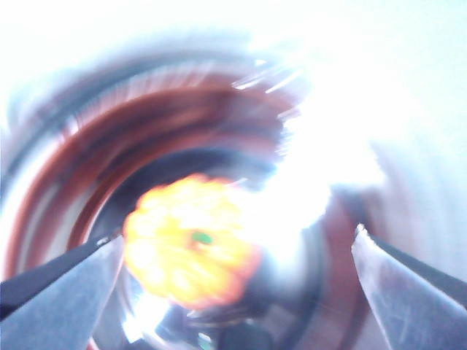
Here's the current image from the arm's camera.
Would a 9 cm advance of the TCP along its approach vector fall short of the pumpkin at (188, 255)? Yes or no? No
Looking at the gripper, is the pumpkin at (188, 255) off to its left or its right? Left
